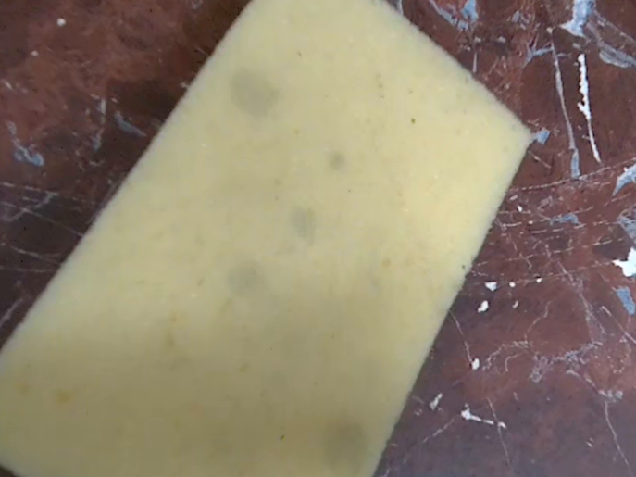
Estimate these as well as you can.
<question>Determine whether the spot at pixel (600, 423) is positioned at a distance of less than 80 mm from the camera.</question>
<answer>no</answer>
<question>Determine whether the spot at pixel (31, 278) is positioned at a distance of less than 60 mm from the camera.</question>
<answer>no</answer>
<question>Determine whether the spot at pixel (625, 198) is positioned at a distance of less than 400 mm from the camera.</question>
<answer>yes</answer>
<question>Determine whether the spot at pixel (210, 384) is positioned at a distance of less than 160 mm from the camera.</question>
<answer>yes</answer>
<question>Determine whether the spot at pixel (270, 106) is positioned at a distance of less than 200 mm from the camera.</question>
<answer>yes</answer>
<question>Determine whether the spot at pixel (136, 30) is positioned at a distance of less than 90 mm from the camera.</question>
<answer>no</answer>
